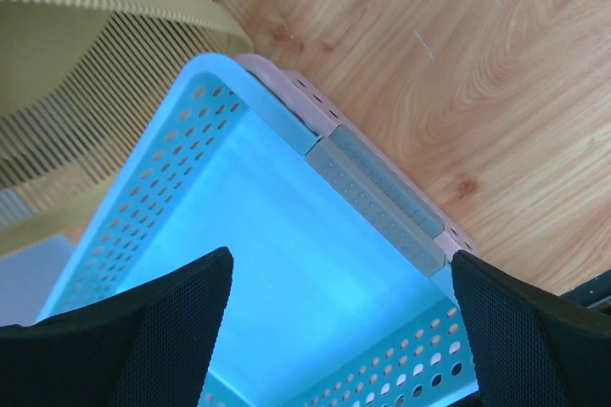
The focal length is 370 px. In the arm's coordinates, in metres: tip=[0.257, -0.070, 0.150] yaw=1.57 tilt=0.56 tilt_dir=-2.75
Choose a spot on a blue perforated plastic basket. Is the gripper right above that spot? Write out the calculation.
Blue perforated plastic basket: pixel (180, 195)
Spot straight below the gripper: (386, 168)
Gap right in the image: about -0.166 m
Gap up in the image: about -0.029 m
Image right, in the arm's axes = (cos(yaw), sin(yaw)) = (cos(1.57), sin(1.57)) = (0.001, 1.000)
Image up, in the arm's axes = (-sin(yaw), cos(yaw)) = (-1.000, 0.001)
Move = gap right * image right + gap up * image up = -0.166 * (0.001, 1.000) + (-0.029) * (-1.000, 0.001) = (0.029, -0.166) m
Target = tip + move = (0.257, -0.070) + (0.029, -0.166) = (0.286, -0.236) m
Length of the move = sqrt(0.029^2 + (-0.166)^2) = 0.169 m
Lined up (within 0.02 m)? 0.169 >= 0.02, so no
